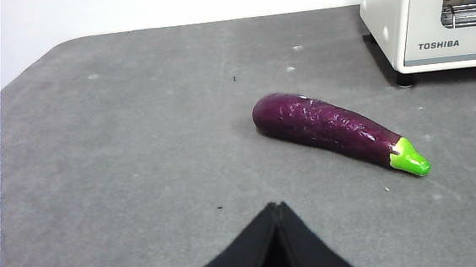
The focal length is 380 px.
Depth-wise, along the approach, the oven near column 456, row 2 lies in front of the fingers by 11 in.
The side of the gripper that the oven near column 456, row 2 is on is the right.
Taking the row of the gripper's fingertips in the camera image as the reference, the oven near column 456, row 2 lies above it.
